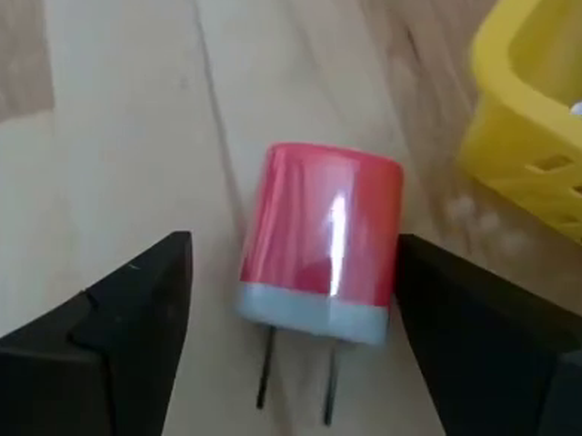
To line the gripper up with the yellow tray at (576, 124) along the image's horizontal axis, should it move left or right? Right
Someone wants to drag the yellow tray at (576, 124) to the small red charger plug. Do they drag it right or left in the picture? Left
can you tell me if the small red charger plug is down or up from the yellow tray at (576, 124) in the picture? Down
